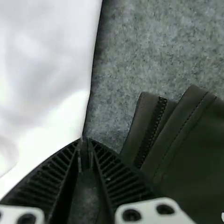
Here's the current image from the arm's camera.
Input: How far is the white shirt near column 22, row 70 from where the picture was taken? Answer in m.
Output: About 0.129 m from the camera.
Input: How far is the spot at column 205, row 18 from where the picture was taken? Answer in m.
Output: About 0.157 m from the camera.
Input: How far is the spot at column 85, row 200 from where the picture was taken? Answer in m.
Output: About 0.143 m from the camera.
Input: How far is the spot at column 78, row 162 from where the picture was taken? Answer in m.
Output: About 0.117 m from the camera.
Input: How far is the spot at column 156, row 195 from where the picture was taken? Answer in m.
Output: About 0.085 m from the camera.
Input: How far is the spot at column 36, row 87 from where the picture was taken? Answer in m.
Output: About 0.131 m from the camera.
